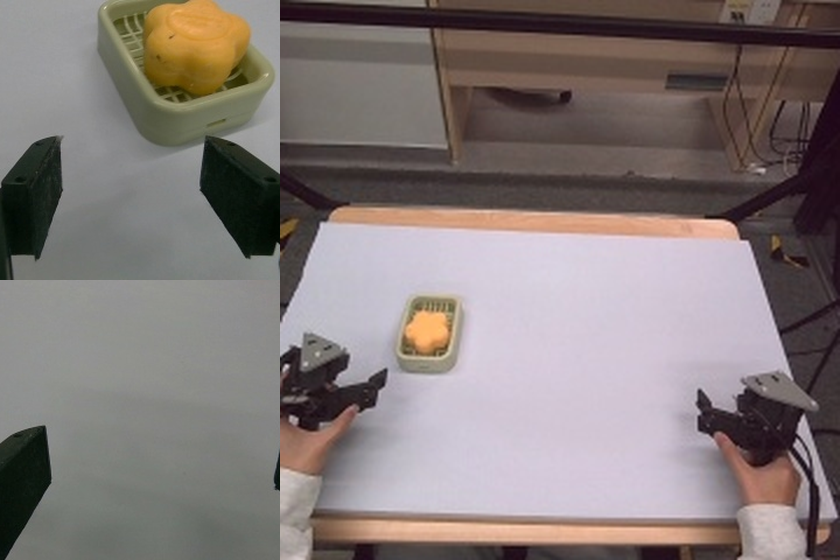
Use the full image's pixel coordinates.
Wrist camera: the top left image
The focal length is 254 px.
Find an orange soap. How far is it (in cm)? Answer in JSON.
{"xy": [195, 44], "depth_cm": 13.6}
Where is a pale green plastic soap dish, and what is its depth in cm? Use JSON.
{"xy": [161, 110], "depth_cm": 14.0}
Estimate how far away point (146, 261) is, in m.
0.125
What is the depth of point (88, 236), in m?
0.132
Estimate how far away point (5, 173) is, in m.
0.152
